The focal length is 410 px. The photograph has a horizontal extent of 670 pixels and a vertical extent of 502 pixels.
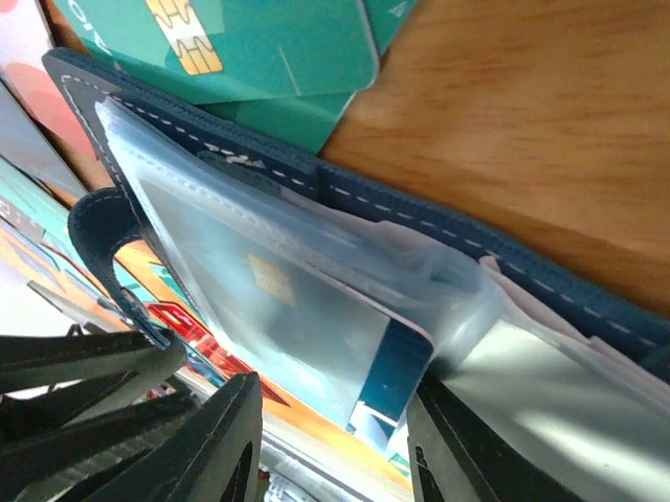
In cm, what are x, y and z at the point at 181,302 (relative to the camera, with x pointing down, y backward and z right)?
(2.4, -17.7, -6.5)

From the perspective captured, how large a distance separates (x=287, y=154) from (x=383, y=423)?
0.066 m

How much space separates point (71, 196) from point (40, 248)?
0.180m

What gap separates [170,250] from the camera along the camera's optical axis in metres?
0.092

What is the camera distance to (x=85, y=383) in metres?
0.132

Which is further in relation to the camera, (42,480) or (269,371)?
(269,371)

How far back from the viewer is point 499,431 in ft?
0.245

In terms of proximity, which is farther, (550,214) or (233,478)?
(233,478)

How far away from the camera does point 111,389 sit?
0.128m

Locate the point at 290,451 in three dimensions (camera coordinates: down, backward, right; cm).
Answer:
(17.7, -35.7, -3.6)

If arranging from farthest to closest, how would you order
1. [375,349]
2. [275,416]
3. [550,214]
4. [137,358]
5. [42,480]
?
[275,416] > [137,358] > [42,480] > [375,349] > [550,214]

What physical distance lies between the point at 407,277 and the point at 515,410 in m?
0.032

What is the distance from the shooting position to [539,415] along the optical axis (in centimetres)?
6.3

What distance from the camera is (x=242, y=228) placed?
0.206ft

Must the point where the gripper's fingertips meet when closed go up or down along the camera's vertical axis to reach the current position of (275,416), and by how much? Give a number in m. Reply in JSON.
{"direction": "down", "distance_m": 0.080}

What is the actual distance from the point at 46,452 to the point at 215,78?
0.091 m

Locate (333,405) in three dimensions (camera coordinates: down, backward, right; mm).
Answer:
(41, -108, 0)

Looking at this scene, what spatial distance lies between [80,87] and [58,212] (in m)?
0.120

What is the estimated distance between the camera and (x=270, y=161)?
59mm

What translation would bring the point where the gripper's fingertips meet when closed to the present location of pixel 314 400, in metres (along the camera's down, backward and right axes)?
(0.009, -0.020, -0.006)

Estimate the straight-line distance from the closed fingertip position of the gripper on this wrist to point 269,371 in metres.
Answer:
0.033

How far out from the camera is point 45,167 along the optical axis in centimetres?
13.0

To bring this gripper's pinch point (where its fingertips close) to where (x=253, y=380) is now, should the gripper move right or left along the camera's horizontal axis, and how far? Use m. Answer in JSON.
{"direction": "left", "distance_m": 0.018}

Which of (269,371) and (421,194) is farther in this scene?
(269,371)

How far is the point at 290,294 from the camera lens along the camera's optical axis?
0.229 feet

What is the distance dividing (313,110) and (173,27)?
0.071 feet

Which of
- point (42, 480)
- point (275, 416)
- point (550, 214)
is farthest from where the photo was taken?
point (275, 416)
